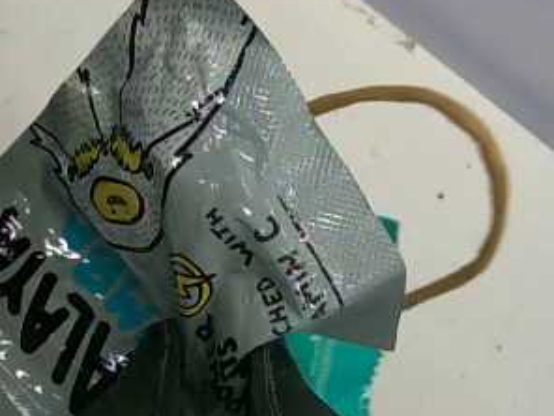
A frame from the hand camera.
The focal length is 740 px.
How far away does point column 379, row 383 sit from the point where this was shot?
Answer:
48.0 centimeters.
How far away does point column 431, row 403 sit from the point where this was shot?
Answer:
49.4 centimeters.
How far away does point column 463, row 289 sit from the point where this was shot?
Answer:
53.7 centimeters.
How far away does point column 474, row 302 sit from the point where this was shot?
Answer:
53.8 centimeters.
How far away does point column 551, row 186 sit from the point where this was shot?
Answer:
61.3 centimeters.
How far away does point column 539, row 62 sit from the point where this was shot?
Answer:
59.7 centimeters.
